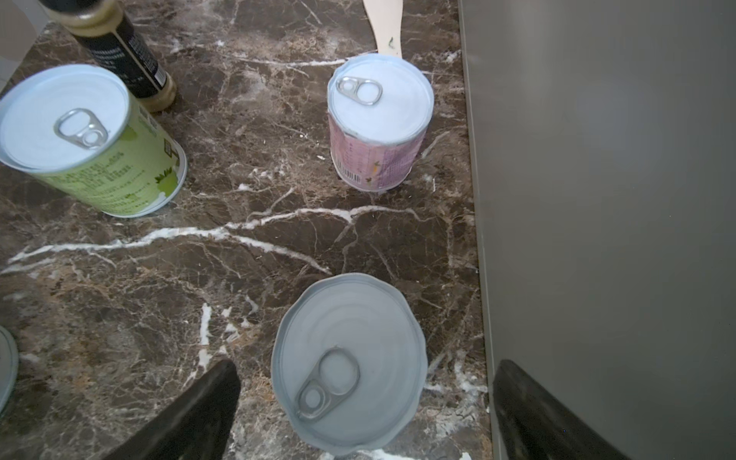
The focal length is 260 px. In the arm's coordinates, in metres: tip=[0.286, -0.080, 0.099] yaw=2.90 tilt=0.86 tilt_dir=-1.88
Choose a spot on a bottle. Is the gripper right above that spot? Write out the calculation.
Bottle: pixel (119, 52)
Going straight down, the gripper lands at: (356, 371)
Offset right in the image ≈ -0.172 m
Offset up in the image ≈ 0.193 m
Image right, in the arm's axes = (cos(yaw), sin(yaw)) = (cos(2.90), sin(2.90)) = (-0.971, 0.239)
Image up, in the arm's axes = (-sin(yaw), cos(yaw)) = (-0.239, -0.971)
Move = offset right × image right + offset up × image up = -0.172 × (-0.971, 0.239) + 0.193 × (-0.239, -0.971) = (0.121, -0.229) m
New position = tip + move = (0.286, -0.080) + (0.121, -0.229) = (0.407, -0.309) m
Length of the move = √(0.121² + (-0.229)²) = 0.259 m
Lined up (within 0.02 m)? 0.259 ≥ 0.02, so no
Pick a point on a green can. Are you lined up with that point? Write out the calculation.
Green can: pixel (92, 147)
Going straight down, the gripper lands at: (356, 371)
Offset right in the image ≈ -0.156 m
Offset up in the image ≈ 0.112 m
Image right, in the arm's axes = (cos(yaw), sin(yaw)) = (cos(2.90), sin(2.90)) = (-0.971, 0.239)
Image up, in the arm's axes = (-sin(yaw), cos(yaw)) = (-0.239, -0.971)
Move = offset right × image right + offset up × image up = -0.156 × (-0.971, 0.239) + 0.112 × (-0.239, -0.971) = (0.125, -0.146) m
New position = tip + move = (0.286, -0.080) + (0.125, -0.146) = (0.411, -0.226) m
Length of the move = √(0.125² + (-0.146)²) = 0.192 m
Lined up (within 0.02 m)? 0.192 ≥ 0.02, so no
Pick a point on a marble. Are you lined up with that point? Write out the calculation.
Marble: pixel (160, 278)
Going straight down, the gripper lands at: (356, 371)
Offset right in the image ≈ -0.140 m
Offset up in the image ≈ 0.053 m
Image right, in the arm's axes = (cos(yaw), sin(yaw)) = (cos(2.90), sin(2.90)) = (-0.971, 0.239)
Image up, in the arm's axes = (-sin(yaw), cos(yaw)) = (-0.239, -0.971)
Move = offset right × image right + offset up × image up = -0.140 × (-0.971, 0.239) + 0.053 × (-0.239, -0.971) = (0.123, -0.085) m
New position = tip + move = (0.286, -0.080) + (0.123, -0.085) = (0.409, -0.165) m
Length of the move = √(0.123² + (-0.085)²) = 0.150 m
Lined up (within 0.02 m)? 0.150 ≥ 0.02, so no
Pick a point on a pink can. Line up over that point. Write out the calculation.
Pink can: pixel (378, 131)
Going straight down, the gripper lands at: (356, 371)
Offset right in the image ≈ 0.014 m
Offset up in the image ≈ 0.133 m
Image right, in the arm's axes = (cos(yaw), sin(yaw)) = (cos(2.90), sin(2.90)) = (-0.971, 0.239)
Image up, in the arm's axes = (-sin(yaw), cos(yaw)) = (-0.239, -0.971)
Move = offset right × image right + offset up × image up = 0.014 × (-0.971, 0.239) + 0.133 × (-0.239, -0.971) = (-0.045, -0.126) m
New position = tip + move = (0.286, -0.080) + (-0.045, -0.126) = (0.241, -0.206) m
Length of the move = √((-0.045)² + (-0.126)²) = 0.134 m
Lined up before moving (within 0.02 m)? 0.134 ≥ 0.02, so no
